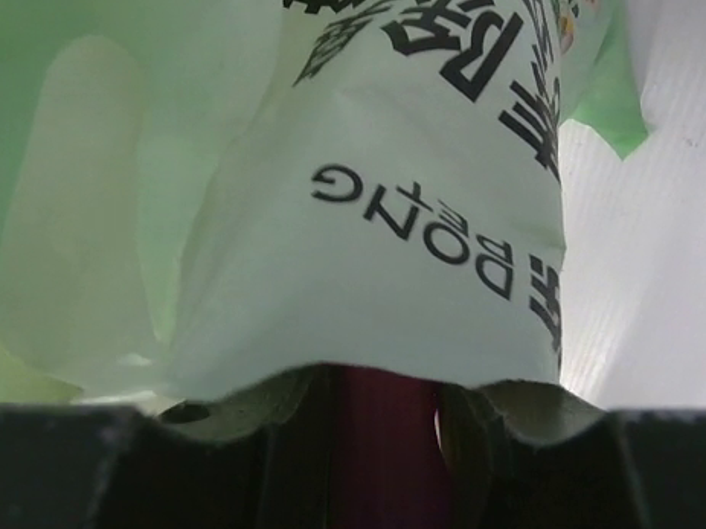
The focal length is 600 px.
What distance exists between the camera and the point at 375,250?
9.9 centimetres

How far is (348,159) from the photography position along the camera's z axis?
0.104m

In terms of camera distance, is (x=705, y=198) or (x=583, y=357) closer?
(x=705, y=198)

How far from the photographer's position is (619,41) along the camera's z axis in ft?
0.847

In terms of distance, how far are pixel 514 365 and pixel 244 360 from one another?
0.043 meters

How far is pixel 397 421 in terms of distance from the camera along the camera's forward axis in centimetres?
10.7

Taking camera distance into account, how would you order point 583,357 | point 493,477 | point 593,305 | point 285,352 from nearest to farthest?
point 493,477 → point 285,352 → point 593,305 → point 583,357

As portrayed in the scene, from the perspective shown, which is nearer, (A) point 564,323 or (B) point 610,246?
(B) point 610,246

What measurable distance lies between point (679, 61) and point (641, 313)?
0.145m

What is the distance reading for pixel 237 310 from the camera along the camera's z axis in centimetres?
9.8

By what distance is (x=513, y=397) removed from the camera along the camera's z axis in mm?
81

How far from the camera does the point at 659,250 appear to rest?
307mm

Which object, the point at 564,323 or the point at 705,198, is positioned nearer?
the point at 705,198

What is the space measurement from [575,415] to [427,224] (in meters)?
0.042

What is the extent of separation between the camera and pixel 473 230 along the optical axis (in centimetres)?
10.3

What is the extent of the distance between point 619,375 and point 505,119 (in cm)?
30.2

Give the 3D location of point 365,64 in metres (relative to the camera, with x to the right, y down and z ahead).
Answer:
(0.002, -0.039, 0.114)

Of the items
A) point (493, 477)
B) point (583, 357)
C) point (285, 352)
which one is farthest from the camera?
point (583, 357)

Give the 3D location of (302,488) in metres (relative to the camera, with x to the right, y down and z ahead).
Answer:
(-0.006, 0.028, 0.077)

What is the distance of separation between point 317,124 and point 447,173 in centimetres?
2.5

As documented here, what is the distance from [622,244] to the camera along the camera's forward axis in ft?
1.037

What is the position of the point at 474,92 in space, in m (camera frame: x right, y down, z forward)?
(0.024, -0.034, 0.114)

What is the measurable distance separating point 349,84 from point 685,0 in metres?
0.209
